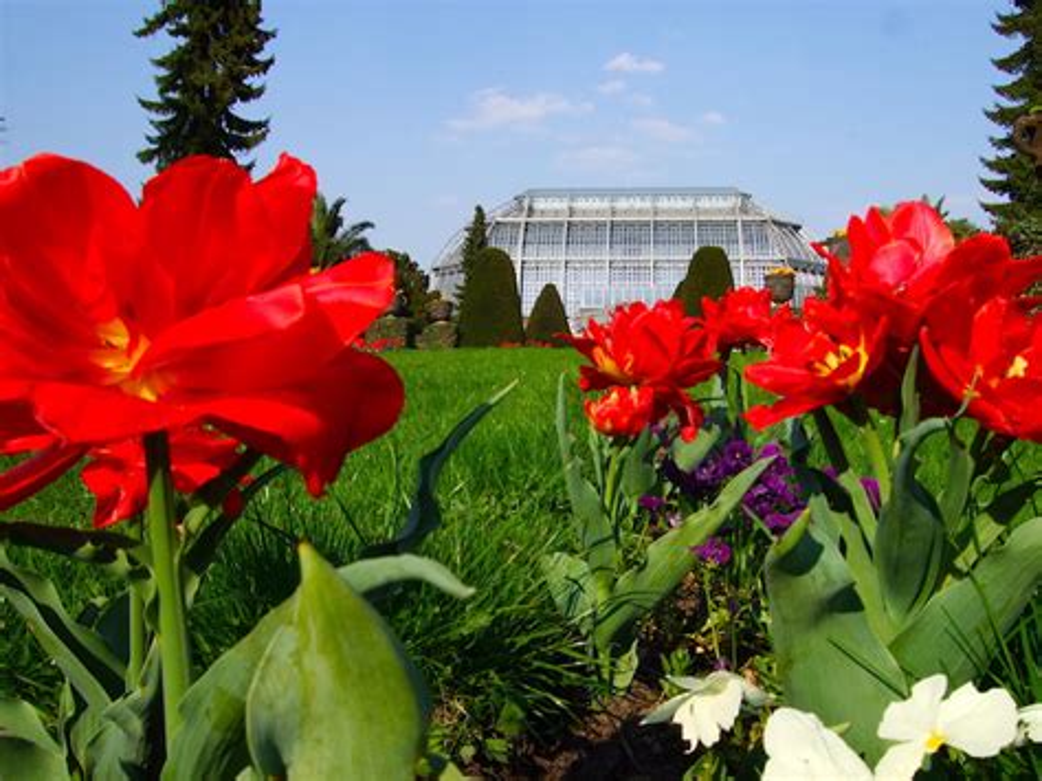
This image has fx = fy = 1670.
- Next: overall length of the white flower seen at (706, 707). Measure in cm.
- About 5.0 cm
- How far should the jaws open to grab the tulip stem seen at (168, 579)? Measure in cm.
- About 0.8 cm
- I'm curious how long the red tulip petal seen at (273, 333) is. Measure in cm.
- About 8.7 cm
- What's the distance from my viewpoint to the red tulip petal seen at (273, 333)? Measure in cm.
- About 54.1 cm
- Depth reading at the white flower seen at (706, 707)? Measure in cm.
- About 69.9 cm
- Camera-wise, the tulip stem seen at (168, 579) or the red tulip seen at (130, 471), which is closer?
- The tulip stem
- Say the depth of the green leaf seen at (827, 639). Measure in cm.
- About 76.8 cm
